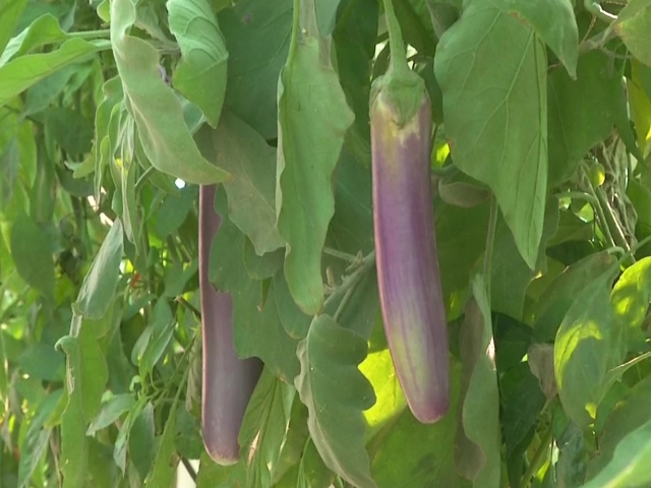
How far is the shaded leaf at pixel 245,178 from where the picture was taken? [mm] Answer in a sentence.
The shaded leaf at pixel 245,178 appears at a camera distance of 926 mm.
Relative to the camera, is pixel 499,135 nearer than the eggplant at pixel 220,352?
Yes.
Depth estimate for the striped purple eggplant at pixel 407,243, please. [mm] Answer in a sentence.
The range from the camera to the striped purple eggplant at pixel 407,243 is 831 mm.
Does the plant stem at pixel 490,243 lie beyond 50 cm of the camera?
Yes.
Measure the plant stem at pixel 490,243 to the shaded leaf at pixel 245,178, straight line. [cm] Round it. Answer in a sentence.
Measured in 3D, the distance from the plant stem at pixel 490,243 to the shaded leaf at pixel 245,178 is 18 cm.
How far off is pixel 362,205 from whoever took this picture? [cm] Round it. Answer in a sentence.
Along the camera's viewing axis, pixel 362,205 is 100 cm out.
